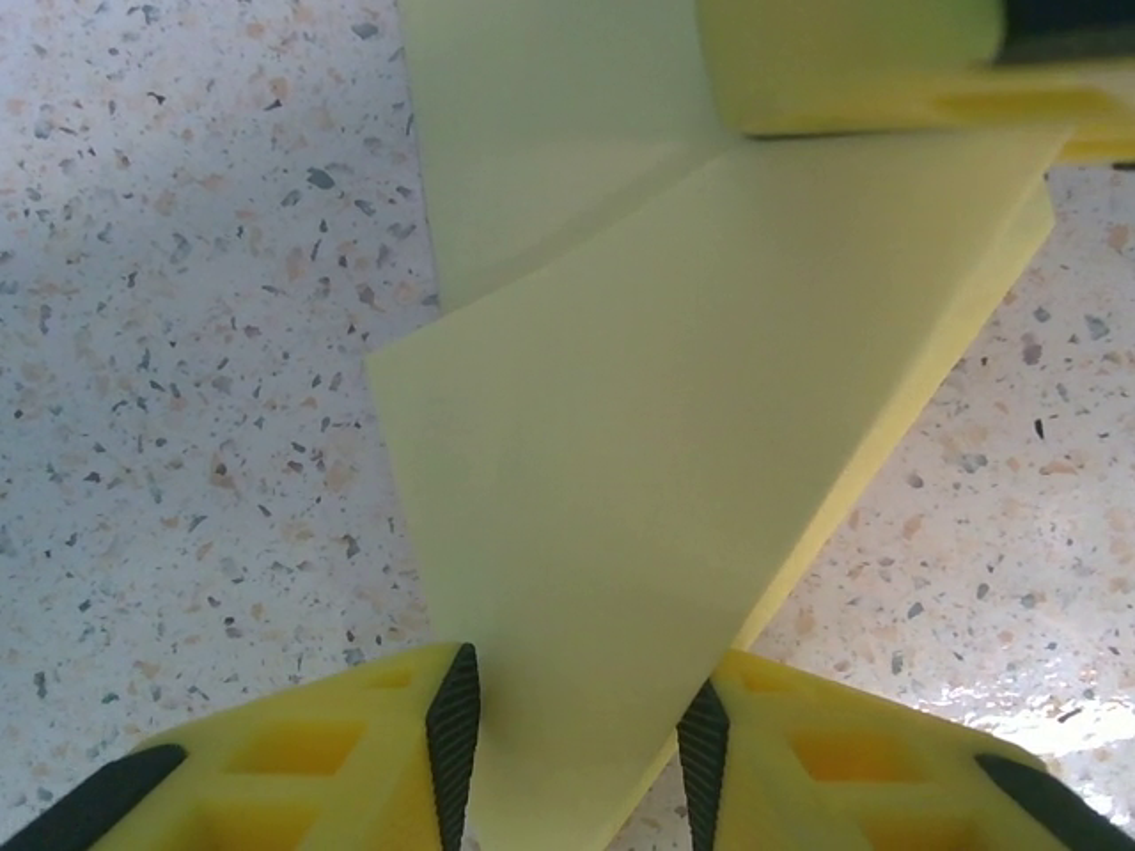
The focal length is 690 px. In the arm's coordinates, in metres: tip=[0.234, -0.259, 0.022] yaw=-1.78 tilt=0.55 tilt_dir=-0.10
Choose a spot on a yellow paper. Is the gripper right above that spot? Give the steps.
Yellow paper: at (632, 438)
Spot straight below the gripper: (577, 677)
Error right in the image ≈ 0.007 m
Error up in the image ≈ 0.032 m
Image right, in the arm's axes = (cos(yaw), sin(yaw)) = (cos(-1.78), sin(-1.78)) = (-0.208, -0.978)
Image up, in the arm's axes = (-sin(yaw), cos(yaw)) = (0.978, -0.208)
Move = error right × image right + error up × image up = 0.007 × (-0.208, -0.978) + 0.032 × (0.978, -0.208) = (0.030, -0.014) m
Target = tip + move = (0.234, -0.259) + (0.030, -0.014) = (0.264, -0.273) m
Length of the move = √(0.030² + (-0.014)²) = 0.033 m
Lined up (within 0.02 m)? 0.033 ≥ 0.02, so no
